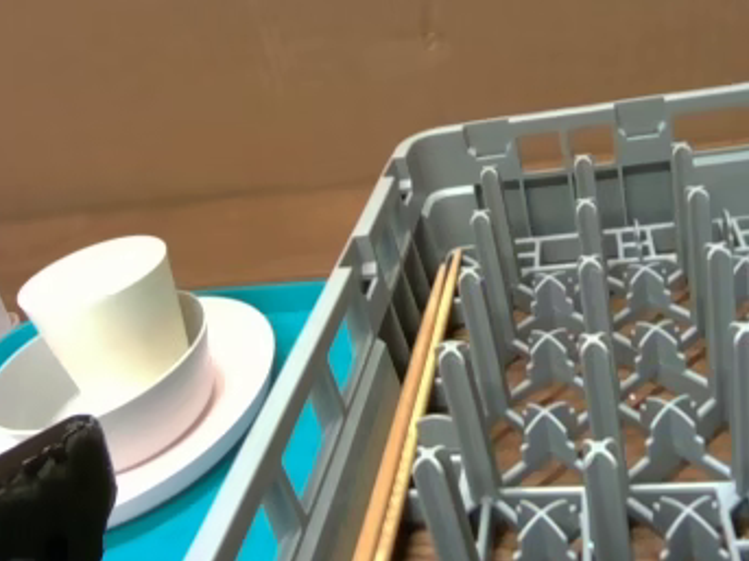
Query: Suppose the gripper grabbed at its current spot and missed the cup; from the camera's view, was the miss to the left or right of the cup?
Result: right
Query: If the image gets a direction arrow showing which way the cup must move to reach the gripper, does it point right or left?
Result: right
